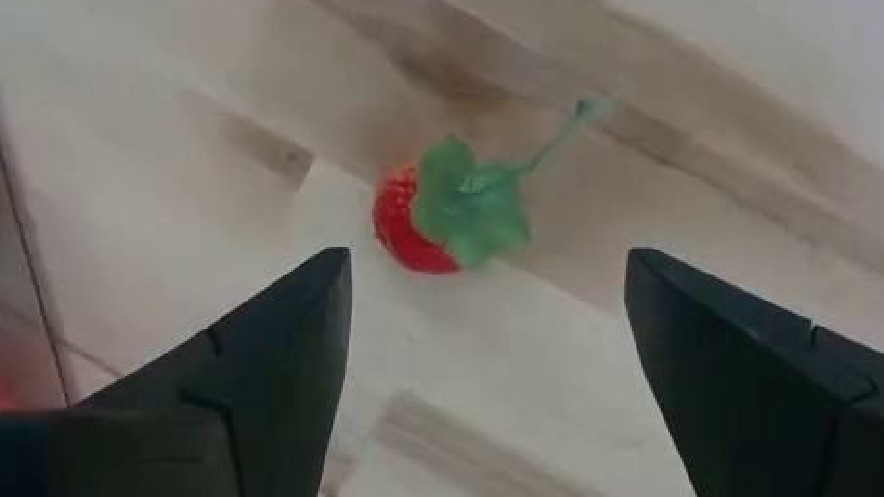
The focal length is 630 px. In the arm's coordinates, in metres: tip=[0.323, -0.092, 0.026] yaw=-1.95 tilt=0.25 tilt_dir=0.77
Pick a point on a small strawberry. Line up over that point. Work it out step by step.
Small strawberry: pixel (445, 209)
Spot straight below the gripper: (527, 214)
Offset right in the image ≈ -0.017 m
Offset up in the image ≈ 0.002 m
Image right, in the arm's axes = (cos(yaw), sin(yaw)) = (cos(-1.95), sin(-1.95)) = (-0.370, -0.929)
Image up, in the arm's axes = (-sin(yaw), cos(yaw)) = (0.929, -0.370)
Move = offset right · image right + offset up · image up = -0.017 · (-0.370, -0.929) + 0.002 · (0.929, -0.370) = (0.008, 0.015) m
Goal = tip + move = (0.323, -0.092) + (0.008, 0.015) = (0.331, -0.077) m
Length of the move = √(0.008² + 0.015²) = 0.017 m
Lined up before the move (within 0.02 m)? 0.017 < 0.02, so yes
